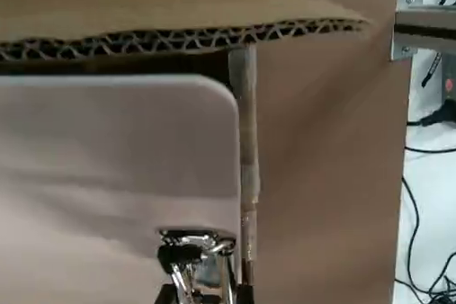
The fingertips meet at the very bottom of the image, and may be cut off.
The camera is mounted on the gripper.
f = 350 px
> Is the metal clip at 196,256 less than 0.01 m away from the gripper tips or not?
no
